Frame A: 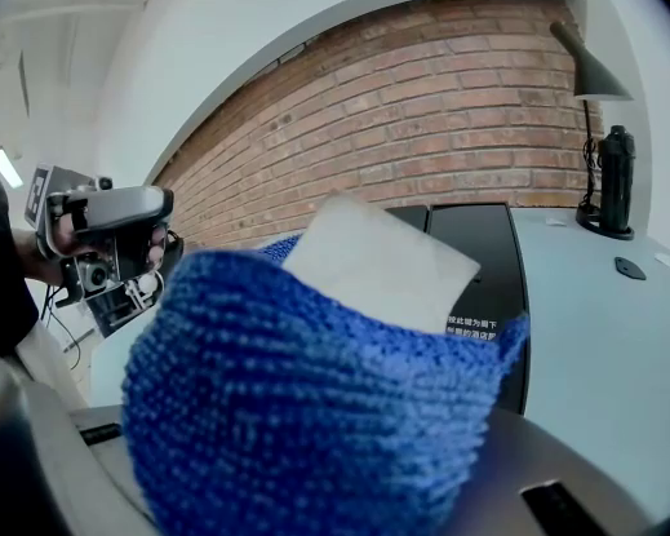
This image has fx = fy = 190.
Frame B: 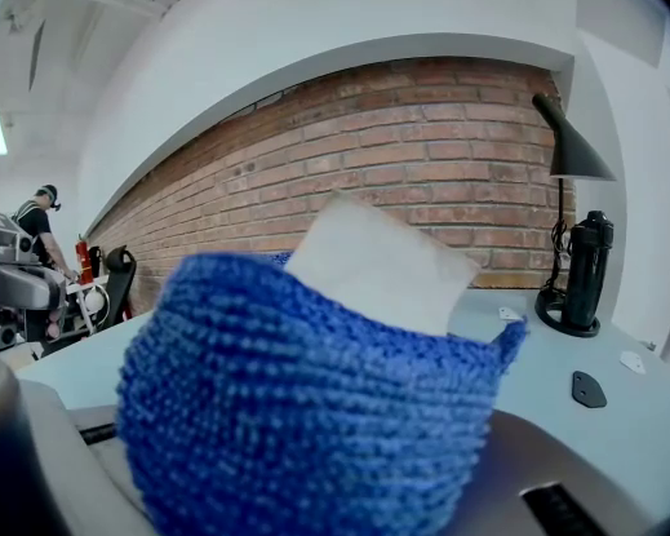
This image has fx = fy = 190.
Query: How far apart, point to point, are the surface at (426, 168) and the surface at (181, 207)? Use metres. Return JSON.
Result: {"value_m": 1.098}
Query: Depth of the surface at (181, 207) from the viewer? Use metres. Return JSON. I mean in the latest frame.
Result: {"value_m": 0.817}
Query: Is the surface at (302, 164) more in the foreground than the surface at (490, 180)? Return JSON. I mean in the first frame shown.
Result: {"value": false}
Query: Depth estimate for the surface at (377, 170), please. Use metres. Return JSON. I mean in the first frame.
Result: {"value_m": 0.603}
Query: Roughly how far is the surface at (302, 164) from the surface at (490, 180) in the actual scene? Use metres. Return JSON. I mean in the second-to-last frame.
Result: {"value_m": 0.637}
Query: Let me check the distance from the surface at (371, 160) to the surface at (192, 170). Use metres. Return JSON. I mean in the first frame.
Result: {"value_m": 1.088}
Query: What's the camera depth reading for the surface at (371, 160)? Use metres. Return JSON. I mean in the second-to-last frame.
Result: {"value_m": 0.596}
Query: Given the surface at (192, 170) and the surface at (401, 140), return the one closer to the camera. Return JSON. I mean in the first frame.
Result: {"value": "surface at (401, 140)"}
